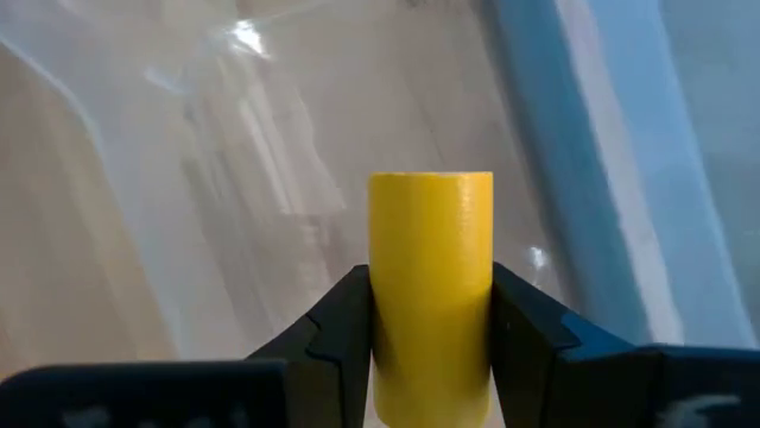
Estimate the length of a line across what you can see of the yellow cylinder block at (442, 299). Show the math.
True span: about 2.6 cm
Opposite edges: (374, 299), (489, 299)
Apparent span = 489 - 374 = 115 px
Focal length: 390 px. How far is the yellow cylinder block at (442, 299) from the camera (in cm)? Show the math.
Distance = focal length * true span / apparent span = 390 * 2.6 / 115 = 8.8 cm
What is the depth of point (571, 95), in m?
0.156
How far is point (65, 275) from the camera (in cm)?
16.1
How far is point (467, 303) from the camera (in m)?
0.085
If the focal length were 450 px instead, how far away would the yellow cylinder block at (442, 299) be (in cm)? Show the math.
Distance = focal length * true span / apparent span = 450 * 2.6 / 115 = 10.2 cm
